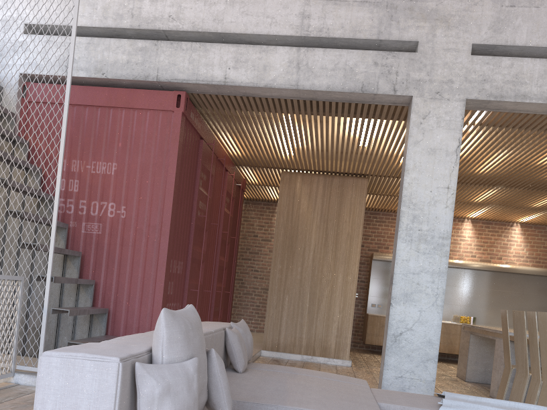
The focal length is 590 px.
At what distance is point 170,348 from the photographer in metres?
2.42

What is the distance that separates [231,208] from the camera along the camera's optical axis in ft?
33.5

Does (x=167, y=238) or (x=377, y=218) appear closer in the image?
(x=167, y=238)

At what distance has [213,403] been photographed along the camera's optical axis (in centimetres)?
274

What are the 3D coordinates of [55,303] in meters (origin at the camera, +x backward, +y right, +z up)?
(-6.34, -2.41, -1.07)

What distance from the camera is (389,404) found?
3.83 metres

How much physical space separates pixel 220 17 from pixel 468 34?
101 inches

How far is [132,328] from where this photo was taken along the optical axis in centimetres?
633

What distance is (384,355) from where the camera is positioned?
5973 millimetres

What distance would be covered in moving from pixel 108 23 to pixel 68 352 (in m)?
5.34

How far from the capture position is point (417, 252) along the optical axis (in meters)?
6.06

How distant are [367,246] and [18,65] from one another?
29.9 feet

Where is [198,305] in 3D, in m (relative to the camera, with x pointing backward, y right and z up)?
(-8.04, -1.05, -1.38)

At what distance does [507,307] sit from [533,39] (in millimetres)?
8194

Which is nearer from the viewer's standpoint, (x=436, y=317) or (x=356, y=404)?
(x=356, y=404)

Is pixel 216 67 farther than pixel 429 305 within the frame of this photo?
Yes

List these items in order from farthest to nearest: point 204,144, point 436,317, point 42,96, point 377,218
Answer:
point 377,218
point 204,144
point 42,96
point 436,317

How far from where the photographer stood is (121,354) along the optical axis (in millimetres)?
2252

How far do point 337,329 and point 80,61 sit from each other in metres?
5.77

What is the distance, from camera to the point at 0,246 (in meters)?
6.49

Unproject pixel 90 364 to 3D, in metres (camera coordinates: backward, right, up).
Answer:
(-2.14, -0.69, -0.60)

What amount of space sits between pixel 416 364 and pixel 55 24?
17.7 ft

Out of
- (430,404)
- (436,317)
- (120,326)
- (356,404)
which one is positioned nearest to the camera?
(356,404)
